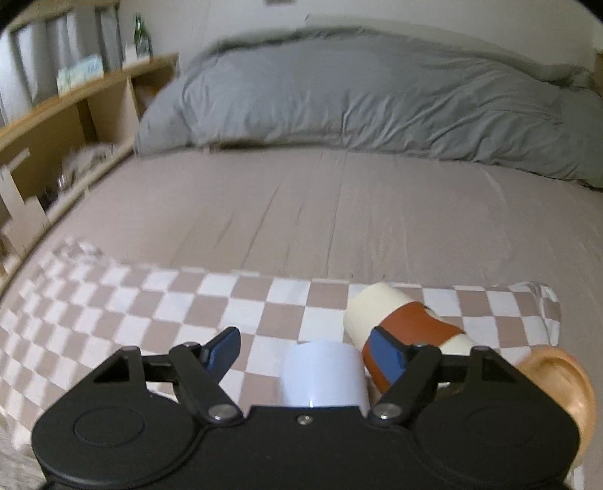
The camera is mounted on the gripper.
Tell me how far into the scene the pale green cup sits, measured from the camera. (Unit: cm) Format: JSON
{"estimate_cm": null}

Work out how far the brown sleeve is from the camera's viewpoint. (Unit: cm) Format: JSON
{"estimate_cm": 17.4}

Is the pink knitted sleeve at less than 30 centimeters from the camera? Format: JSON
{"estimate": null}

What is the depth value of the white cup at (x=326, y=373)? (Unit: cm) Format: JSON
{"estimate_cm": 16.3}

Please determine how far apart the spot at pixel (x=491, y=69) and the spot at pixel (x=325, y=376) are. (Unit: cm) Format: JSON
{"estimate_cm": 107.8}

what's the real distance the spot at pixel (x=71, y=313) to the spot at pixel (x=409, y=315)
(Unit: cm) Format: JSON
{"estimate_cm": 38.7}

